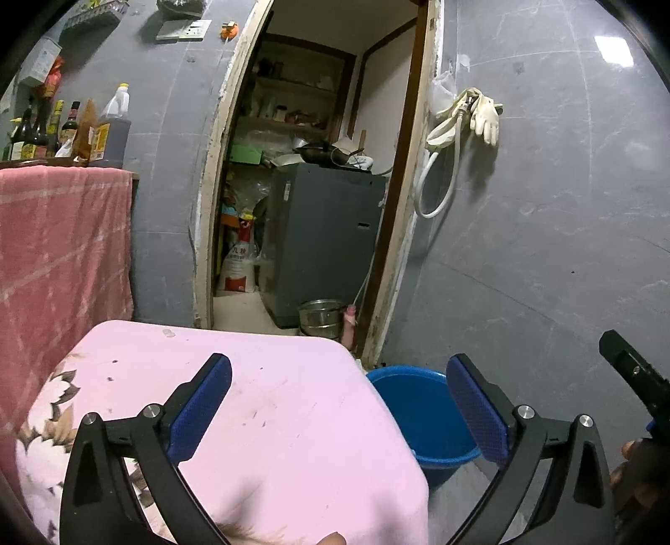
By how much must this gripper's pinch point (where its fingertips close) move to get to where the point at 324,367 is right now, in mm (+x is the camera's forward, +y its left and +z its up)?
(237, 17, -90)

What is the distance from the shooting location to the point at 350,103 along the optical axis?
1733 millimetres

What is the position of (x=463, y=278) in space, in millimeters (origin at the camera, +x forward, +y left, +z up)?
(837, -454, 16)

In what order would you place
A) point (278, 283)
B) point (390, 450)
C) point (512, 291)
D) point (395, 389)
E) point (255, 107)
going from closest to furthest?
point (390, 450) → point (395, 389) → point (512, 291) → point (278, 283) → point (255, 107)

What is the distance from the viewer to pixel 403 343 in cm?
112.7

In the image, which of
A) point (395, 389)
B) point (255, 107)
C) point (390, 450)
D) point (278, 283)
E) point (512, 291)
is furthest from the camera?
point (255, 107)

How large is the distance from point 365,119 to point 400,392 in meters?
1.77

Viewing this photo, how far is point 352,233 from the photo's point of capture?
1316 millimetres

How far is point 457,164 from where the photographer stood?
2.541ft

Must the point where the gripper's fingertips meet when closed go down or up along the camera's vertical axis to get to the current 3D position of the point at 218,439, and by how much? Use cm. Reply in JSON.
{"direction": "down", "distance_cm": 12.2}

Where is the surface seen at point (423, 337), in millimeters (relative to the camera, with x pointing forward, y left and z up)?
(1012, -364, -227)

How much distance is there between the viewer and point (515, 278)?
63.9cm

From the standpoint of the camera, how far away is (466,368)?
3.72 inches

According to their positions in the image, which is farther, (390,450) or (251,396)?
(251,396)

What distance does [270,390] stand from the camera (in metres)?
0.30

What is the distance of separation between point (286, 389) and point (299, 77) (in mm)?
2280

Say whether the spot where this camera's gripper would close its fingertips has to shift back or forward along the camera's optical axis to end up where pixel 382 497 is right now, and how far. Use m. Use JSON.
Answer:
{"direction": "forward", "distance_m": 0.040}

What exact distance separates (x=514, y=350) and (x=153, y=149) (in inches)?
48.34

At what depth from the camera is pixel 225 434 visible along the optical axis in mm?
211

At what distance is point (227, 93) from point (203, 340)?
697mm

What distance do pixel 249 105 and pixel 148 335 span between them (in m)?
1.95

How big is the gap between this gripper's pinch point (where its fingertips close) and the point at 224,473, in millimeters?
172

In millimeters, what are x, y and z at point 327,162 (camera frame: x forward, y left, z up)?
(1234, 45, 624)

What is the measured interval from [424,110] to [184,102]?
2.838 ft

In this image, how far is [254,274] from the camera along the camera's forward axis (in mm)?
1734

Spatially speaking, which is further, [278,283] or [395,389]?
[278,283]
